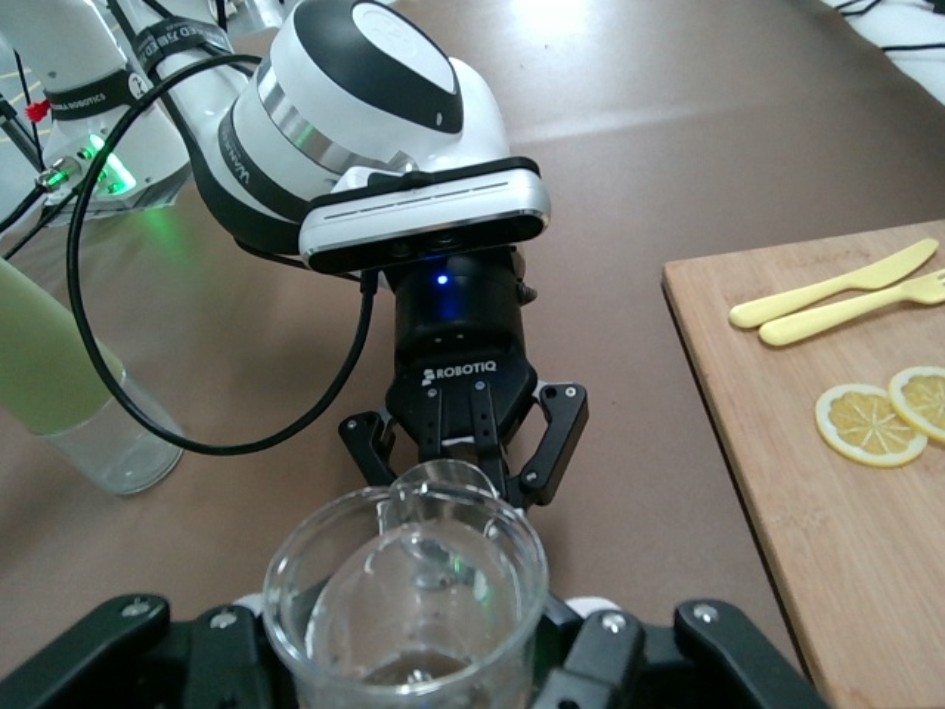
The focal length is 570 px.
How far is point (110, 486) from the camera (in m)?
0.43
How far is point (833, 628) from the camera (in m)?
0.27
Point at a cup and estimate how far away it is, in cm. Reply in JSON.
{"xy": [405, 594], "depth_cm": 12.7}
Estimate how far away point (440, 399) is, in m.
0.25
